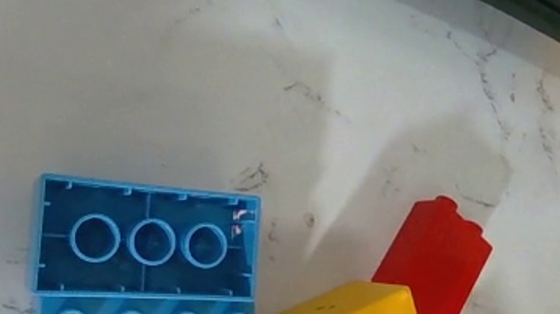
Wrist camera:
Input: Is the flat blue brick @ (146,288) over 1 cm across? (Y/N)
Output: Y.
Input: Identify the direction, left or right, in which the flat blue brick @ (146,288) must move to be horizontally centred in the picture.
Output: right
